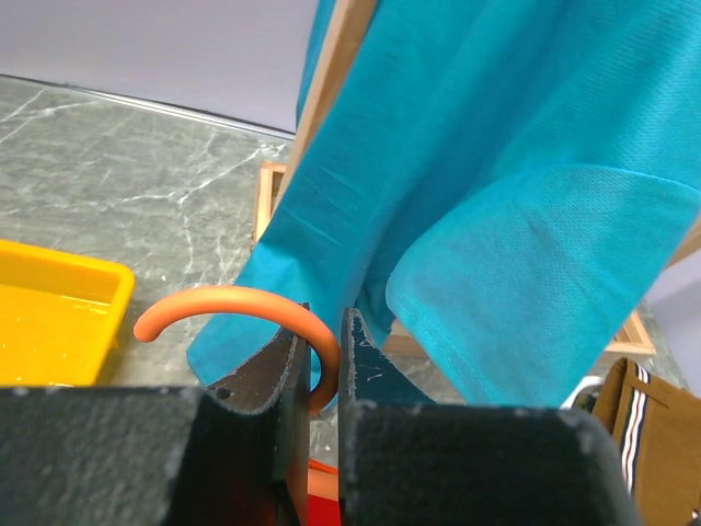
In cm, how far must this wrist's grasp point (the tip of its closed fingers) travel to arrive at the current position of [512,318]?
9.5

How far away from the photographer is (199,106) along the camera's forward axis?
0.66m

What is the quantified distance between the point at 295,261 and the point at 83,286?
208 millimetres

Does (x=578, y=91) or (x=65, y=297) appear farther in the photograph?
(x=65, y=297)

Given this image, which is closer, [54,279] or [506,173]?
[506,173]

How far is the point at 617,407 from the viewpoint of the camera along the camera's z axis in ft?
1.45

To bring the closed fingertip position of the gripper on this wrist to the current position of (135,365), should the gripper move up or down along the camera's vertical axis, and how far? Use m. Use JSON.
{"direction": "down", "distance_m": 0.081}

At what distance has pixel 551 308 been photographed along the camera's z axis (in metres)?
0.18

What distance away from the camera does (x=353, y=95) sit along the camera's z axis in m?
0.31

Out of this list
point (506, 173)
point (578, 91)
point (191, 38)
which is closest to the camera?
point (578, 91)

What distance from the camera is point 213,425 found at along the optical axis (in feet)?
0.12

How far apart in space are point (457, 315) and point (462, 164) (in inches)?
3.72

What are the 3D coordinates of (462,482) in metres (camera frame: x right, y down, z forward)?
(0.008, 0.015, 0.030)

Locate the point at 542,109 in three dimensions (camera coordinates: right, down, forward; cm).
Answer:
(8.6, -7.0, 19.0)

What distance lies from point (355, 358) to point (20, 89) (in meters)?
0.69

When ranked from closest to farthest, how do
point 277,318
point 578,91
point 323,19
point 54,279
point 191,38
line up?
point 277,318, point 578,91, point 323,19, point 54,279, point 191,38

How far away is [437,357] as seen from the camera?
0.23m

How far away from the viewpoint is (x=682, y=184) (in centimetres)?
15.6

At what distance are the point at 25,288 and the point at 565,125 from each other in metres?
0.49

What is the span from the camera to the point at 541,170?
0.19 m

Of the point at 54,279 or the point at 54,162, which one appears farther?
the point at 54,162

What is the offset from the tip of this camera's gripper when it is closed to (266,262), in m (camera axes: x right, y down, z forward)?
(-0.079, -0.021, 0.296)

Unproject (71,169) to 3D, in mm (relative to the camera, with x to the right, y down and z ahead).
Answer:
(-341, -119, 522)

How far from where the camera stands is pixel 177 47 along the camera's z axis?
57.5 cm

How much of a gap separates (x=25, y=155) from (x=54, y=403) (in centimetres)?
62.2

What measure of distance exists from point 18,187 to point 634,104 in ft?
1.92

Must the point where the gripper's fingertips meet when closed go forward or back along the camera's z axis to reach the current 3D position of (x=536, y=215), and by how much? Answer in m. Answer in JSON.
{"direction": "forward", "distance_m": 0.032}
